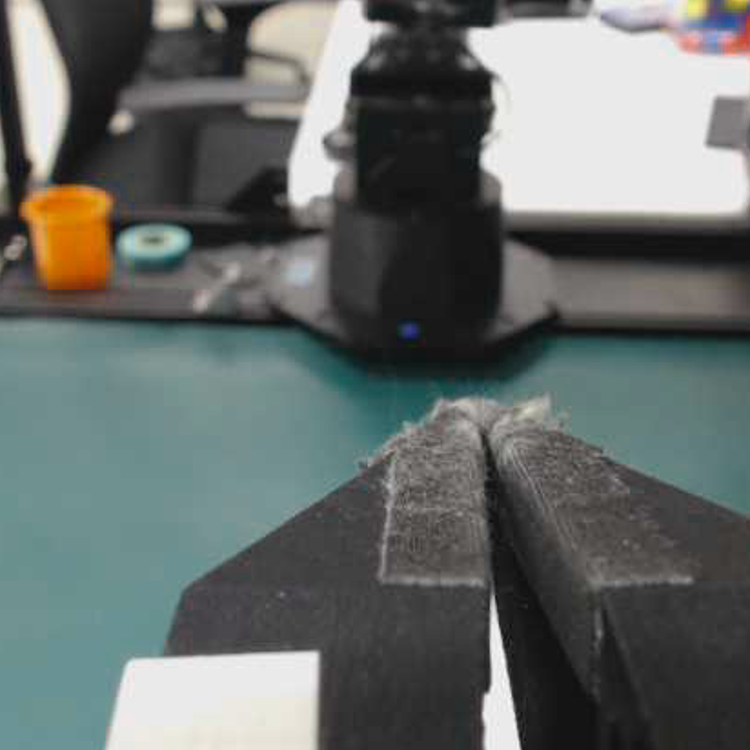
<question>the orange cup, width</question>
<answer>0.055 m</answer>
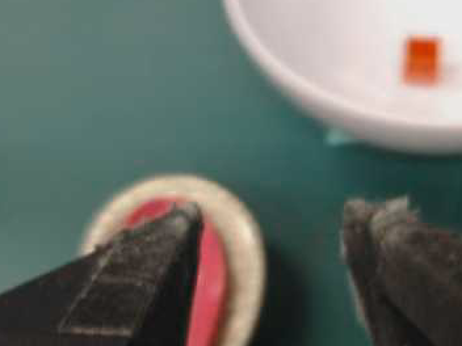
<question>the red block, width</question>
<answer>0.013 m</answer>
